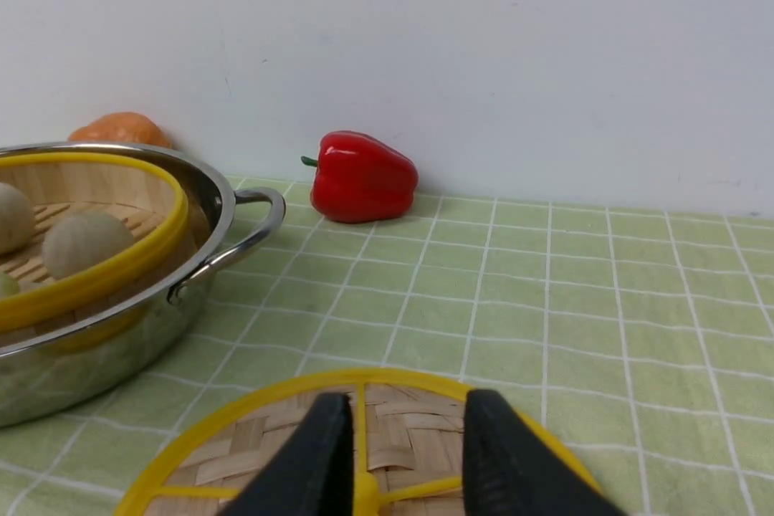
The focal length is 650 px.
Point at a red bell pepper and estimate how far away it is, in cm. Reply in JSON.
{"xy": [365, 181], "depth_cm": 50.9}
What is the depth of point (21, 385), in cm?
32.4
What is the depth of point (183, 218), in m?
0.390
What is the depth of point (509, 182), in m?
0.560
